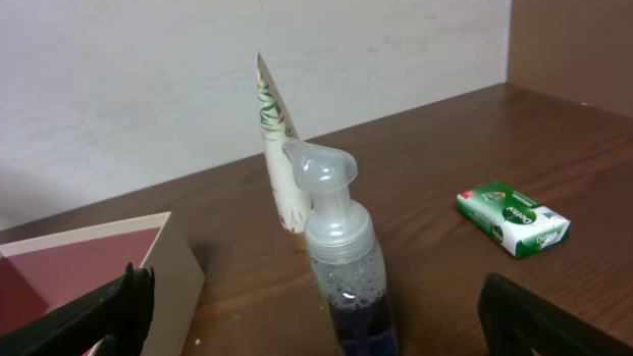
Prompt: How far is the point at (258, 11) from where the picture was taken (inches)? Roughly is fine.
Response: 21 in or so.

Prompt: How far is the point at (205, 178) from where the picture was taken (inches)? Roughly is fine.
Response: 23 in or so.

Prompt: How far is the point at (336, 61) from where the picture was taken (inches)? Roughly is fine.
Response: 23 in or so.

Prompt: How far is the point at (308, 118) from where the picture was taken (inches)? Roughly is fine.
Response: 25 in or so.

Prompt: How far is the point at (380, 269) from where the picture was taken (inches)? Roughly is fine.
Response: 8 in or so.

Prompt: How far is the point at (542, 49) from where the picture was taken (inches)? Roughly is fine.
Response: 23 in or so.

